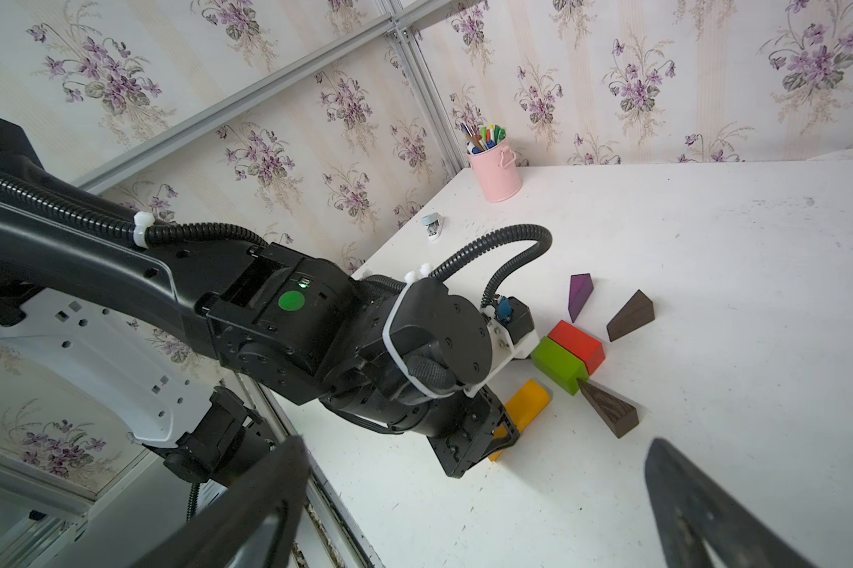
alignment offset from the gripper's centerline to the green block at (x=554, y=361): 3.8 in to the right; 7.2 in down
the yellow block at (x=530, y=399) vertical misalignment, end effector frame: 8.4 in down
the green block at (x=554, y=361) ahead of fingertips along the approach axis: 9.6 in
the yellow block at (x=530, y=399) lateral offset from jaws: 2.7 in to the right
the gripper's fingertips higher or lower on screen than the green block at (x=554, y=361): lower
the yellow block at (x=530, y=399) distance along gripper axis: 8.7 in
